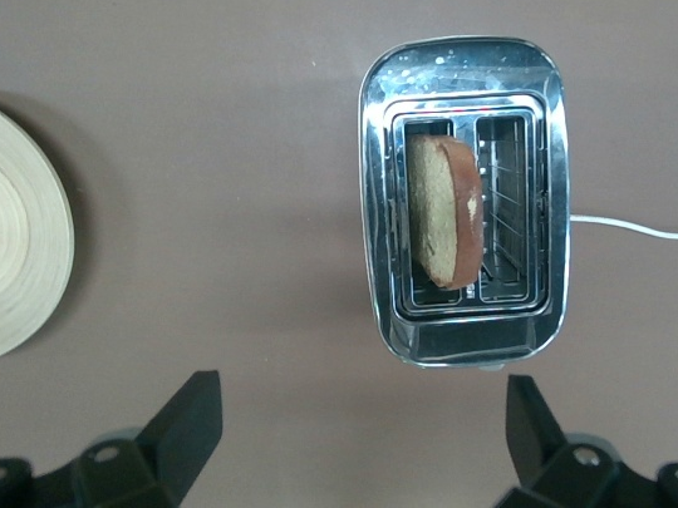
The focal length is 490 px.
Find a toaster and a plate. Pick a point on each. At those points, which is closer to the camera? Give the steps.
Toaster: at (462, 58), depth ~ 34.5 cm
Plate: at (21, 238), depth ~ 52.3 cm
Comparison: 34.5 < 52.3
Closer: toaster
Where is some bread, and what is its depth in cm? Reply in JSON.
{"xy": [445, 208], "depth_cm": 33.0}
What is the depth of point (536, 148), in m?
0.36
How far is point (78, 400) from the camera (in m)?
0.57
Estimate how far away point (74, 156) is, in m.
0.53
